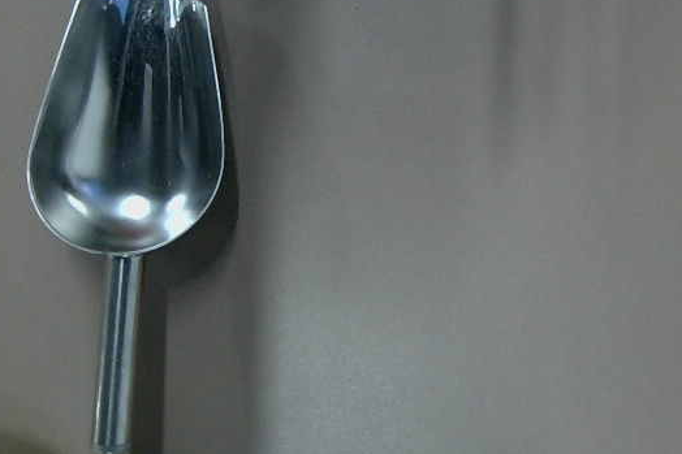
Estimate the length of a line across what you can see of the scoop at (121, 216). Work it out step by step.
True span ≈ 7.7 cm
Opposite edges: (29, 187), (179, 235)
Span in pixels = √((179 - 29)² + (235 - 187)²) = 157 px
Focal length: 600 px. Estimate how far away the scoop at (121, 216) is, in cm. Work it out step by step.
Distance from the camera = focal length · true span / span in pixels = 600 · 7.7 / 157 = 29.4 cm
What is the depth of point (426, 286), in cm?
35.2
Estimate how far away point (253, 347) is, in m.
0.348
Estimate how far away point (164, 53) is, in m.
0.329
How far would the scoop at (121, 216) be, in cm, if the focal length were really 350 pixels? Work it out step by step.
Distance from the camera = focal length · true span / span in pixels = 350 · 7.7 / 157 = 17.2 cm
